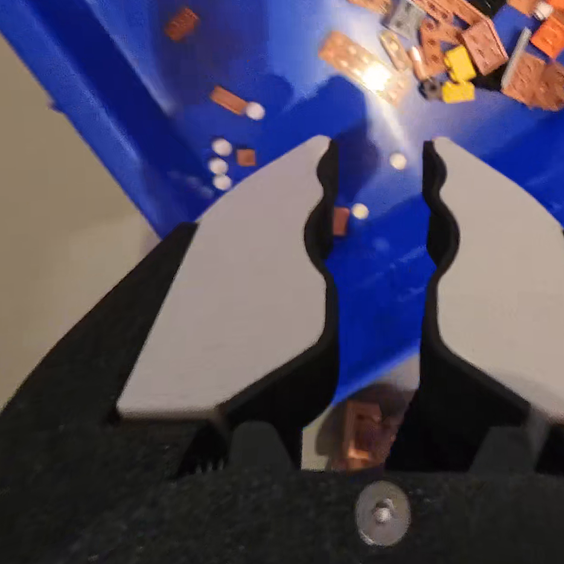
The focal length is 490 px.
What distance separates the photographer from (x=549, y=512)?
2.06 inches

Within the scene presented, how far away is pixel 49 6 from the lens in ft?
0.639

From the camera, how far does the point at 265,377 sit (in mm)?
73

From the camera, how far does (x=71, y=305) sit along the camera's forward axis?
29.8 centimetres

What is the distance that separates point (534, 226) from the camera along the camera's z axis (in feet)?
0.287

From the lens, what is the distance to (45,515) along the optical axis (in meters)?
0.066
